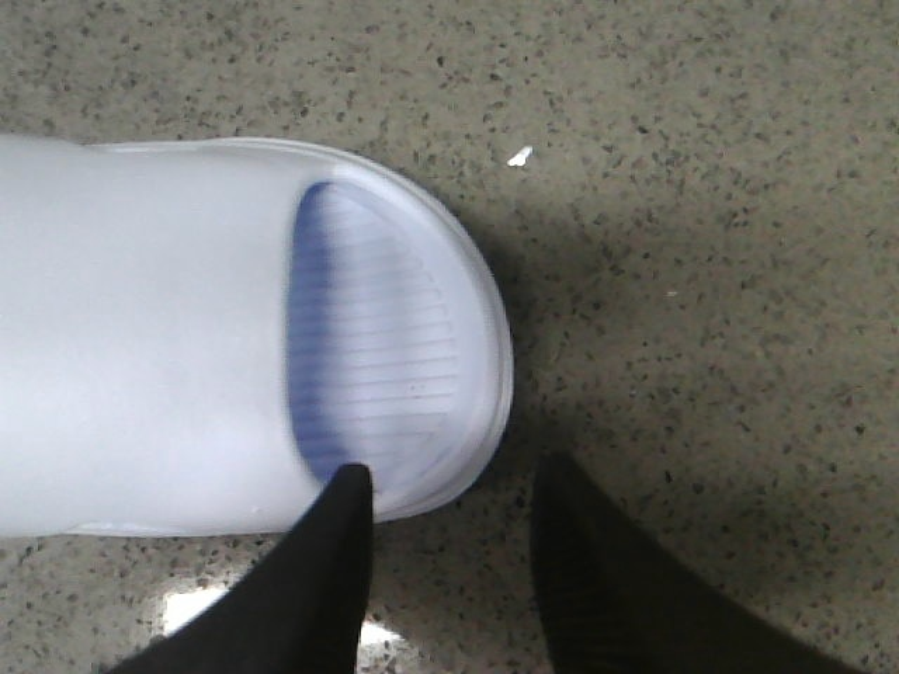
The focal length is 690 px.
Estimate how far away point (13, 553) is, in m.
0.18
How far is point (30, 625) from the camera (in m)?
0.17
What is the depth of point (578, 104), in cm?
19.8
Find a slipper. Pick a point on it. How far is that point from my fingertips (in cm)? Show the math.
Where the fingertips would meet: pixel (459, 509), depth ≈ 11.7 cm
Slipper: pixel (239, 316), depth ≈ 14.3 cm
Ahead = object depth − fingertip depth = 14.3 − 11.7 = 2.6 cm
Right of the fingertips ≈ -4.5 cm
Down from the fingertips ≈ -3.3 cm
Straight-line distance = √(ahead² + right² + down²) = √(2.6² + (-4.5)² + (-3.3)²) = 6.2 cm
